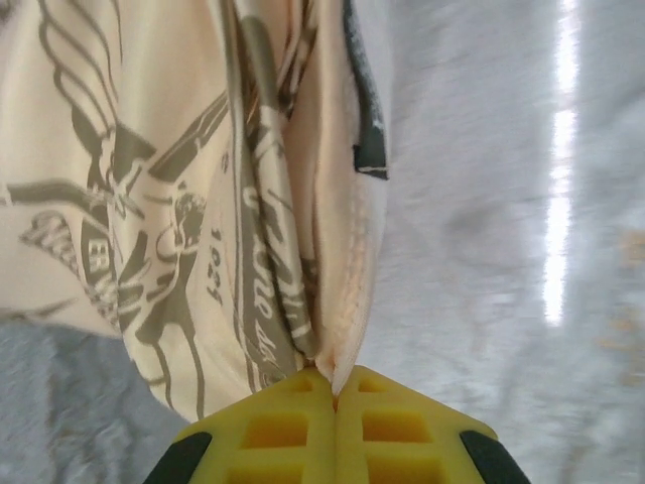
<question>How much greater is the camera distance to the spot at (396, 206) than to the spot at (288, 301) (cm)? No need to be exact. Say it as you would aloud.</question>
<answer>Nine centimetres.</answer>
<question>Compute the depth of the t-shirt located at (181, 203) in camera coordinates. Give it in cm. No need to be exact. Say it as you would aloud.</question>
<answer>Fifteen centimetres.</answer>
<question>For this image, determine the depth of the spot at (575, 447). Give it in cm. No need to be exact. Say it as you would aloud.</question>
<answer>Eighteen centimetres.</answer>
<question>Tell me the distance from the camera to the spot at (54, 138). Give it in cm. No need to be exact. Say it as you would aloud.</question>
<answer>Seventeen centimetres.</answer>
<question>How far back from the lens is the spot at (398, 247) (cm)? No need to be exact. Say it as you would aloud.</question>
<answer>Eighteen centimetres.</answer>
